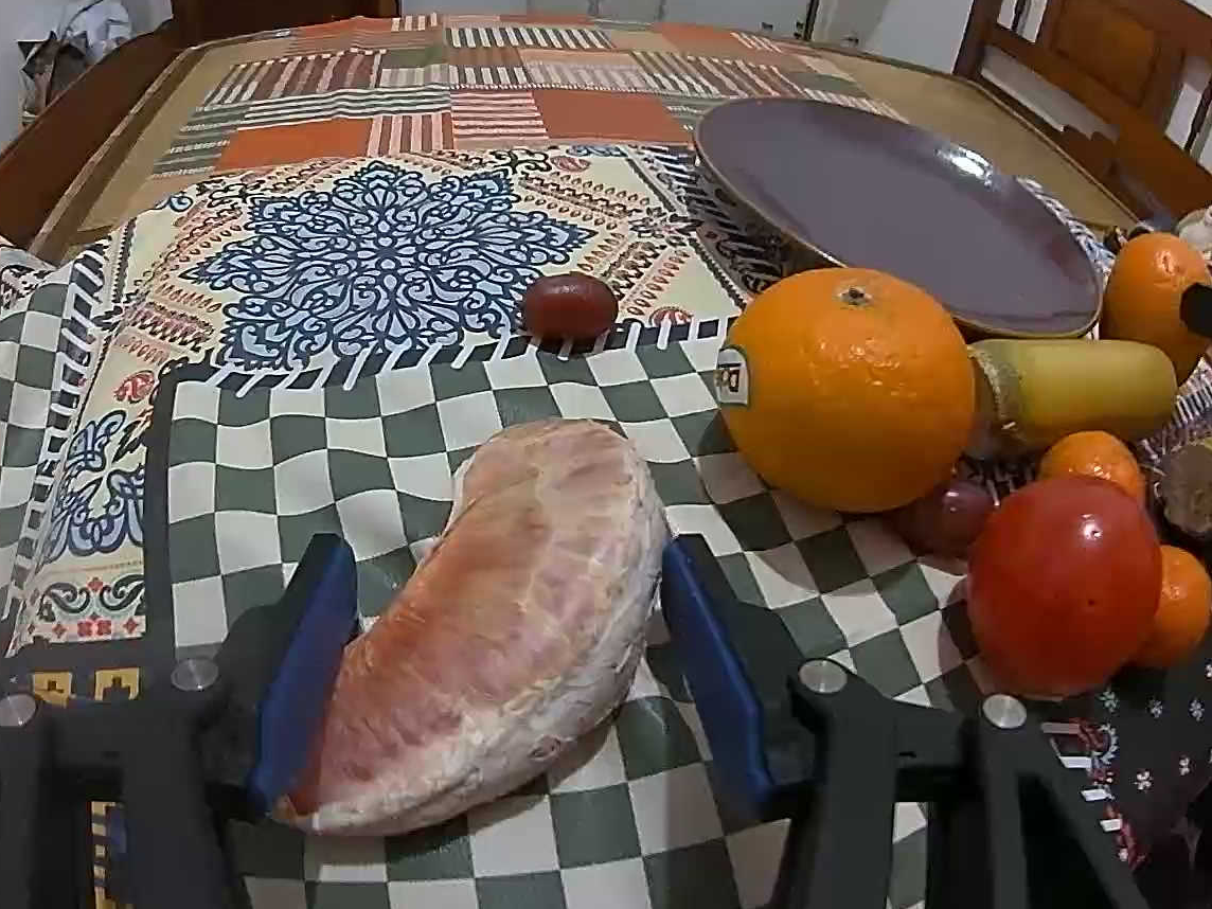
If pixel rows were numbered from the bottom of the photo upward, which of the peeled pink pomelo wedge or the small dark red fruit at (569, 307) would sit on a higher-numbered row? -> the small dark red fruit
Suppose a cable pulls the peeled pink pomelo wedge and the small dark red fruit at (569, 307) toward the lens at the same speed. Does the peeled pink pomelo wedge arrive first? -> yes
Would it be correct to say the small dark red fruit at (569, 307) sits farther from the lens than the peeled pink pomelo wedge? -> yes
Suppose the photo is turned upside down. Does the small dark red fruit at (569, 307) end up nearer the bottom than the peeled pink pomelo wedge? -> yes
